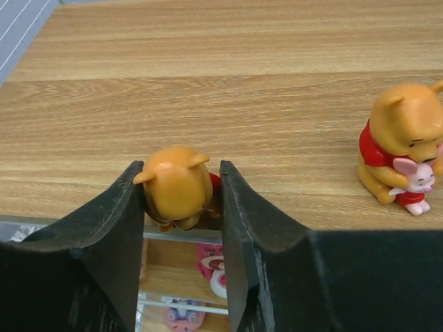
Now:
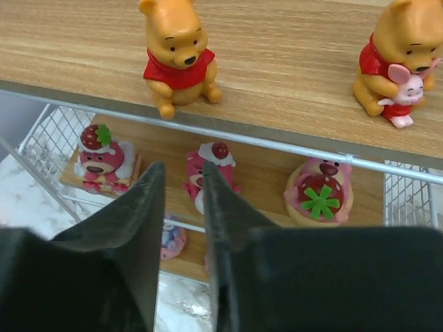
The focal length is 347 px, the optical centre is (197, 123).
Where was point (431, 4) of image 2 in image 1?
[424, 96]
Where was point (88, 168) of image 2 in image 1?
hidden
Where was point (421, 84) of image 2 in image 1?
[430, 171]
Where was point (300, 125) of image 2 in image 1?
[311, 226]
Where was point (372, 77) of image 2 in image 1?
[377, 168]
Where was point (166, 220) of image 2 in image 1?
[182, 304]
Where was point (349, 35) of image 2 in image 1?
[342, 109]
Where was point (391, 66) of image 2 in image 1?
[395, 160]
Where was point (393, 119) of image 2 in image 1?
[408, 206]
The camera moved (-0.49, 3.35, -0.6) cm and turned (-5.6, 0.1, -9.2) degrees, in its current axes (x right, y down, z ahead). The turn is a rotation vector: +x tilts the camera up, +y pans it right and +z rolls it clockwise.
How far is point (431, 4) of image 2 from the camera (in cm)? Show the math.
Same point in image 1: (424, 96)
Lens distortion: small
Corrected for the turn = (424, 96) rotated by (5.6, -0.1, 9.2) degrees = (429, 99)
Parallax in y = 99 - 4 = 95 px
Pixels from centre = 99 - 123 = -24 px
Depth = (focal length * move down - pixels from centre * move ahead) / parallax = (347 * 3.35 - (-24) * (-0.6)) / 95 = (1162.45 - 14.4) / 95 = 1148.05 / 95 = 12.1 cm
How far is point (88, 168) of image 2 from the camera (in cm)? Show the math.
Same point in image 1: hidden, so can't triangulate
Estimated depth ~ 28.6 cm
